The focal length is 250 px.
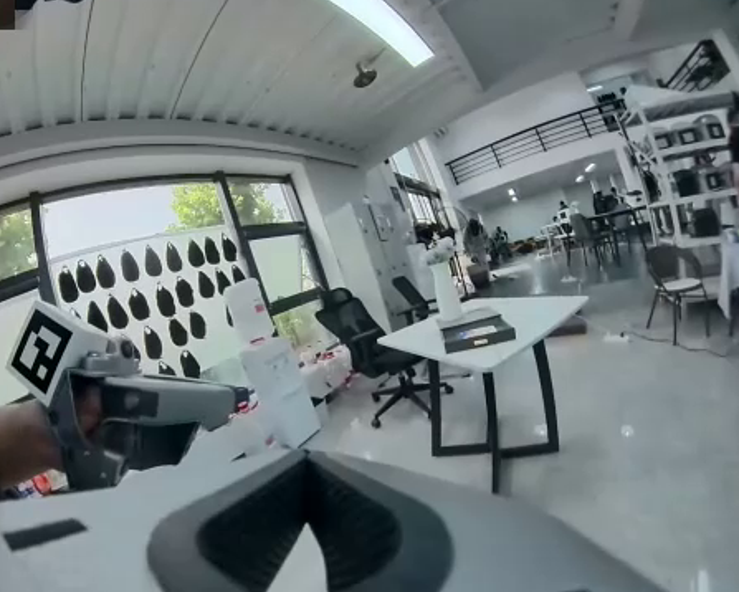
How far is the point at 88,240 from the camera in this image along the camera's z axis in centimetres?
116.8

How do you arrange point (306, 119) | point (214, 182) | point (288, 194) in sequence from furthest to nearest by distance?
point (288, 194)
point (306, 119)
point (214, 182)

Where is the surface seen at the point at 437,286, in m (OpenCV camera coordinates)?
(0.286, -0.041, 1.071)

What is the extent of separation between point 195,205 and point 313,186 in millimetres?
1358

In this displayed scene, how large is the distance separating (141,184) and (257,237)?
4.038 ft

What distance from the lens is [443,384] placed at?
200.4 cm

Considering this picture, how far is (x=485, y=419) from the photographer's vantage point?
4.837ft

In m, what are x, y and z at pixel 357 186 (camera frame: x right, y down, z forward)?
(-0.128, -1.599, 3.565)

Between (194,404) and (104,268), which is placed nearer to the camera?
(194,404)

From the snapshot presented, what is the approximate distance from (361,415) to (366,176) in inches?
135.06

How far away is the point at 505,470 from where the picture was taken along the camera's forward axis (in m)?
1.034

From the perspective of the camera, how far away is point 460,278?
14.716 feet

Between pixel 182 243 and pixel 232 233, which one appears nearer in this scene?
pixel 182 243

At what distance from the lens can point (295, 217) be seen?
2936mm

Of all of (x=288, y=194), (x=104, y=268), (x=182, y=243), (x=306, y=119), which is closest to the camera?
(x=104, y=268)

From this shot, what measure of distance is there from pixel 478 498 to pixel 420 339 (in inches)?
41.39

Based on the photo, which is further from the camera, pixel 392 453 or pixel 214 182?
pixel 214 182

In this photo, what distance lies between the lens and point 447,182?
717.5 centimetres

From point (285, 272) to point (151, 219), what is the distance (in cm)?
146.0

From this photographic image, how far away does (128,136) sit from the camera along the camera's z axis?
3.905ft

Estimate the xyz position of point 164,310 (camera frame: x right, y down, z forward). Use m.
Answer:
(-1.615, 0.070, 1.575)

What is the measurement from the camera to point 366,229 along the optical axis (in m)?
2.673

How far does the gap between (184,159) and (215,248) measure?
0.875 m
